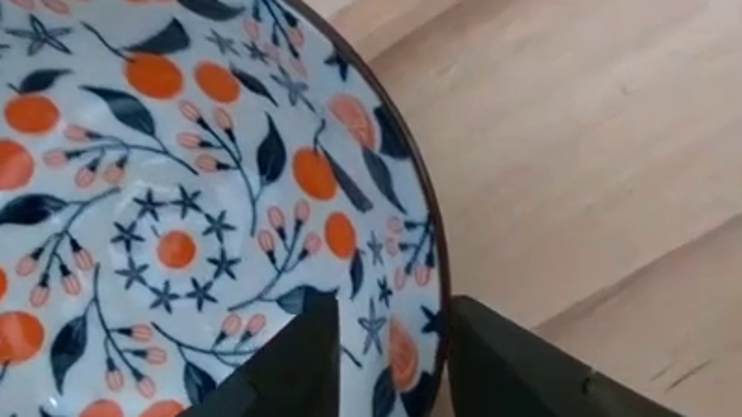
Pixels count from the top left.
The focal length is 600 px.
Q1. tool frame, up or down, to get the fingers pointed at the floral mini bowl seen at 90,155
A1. Up

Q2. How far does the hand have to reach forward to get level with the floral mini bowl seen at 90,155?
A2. 0.033 meters

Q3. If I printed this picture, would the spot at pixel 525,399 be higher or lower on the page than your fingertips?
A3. Lower

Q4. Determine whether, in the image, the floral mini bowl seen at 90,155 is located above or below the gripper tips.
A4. Above

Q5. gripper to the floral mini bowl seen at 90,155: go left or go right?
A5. Left

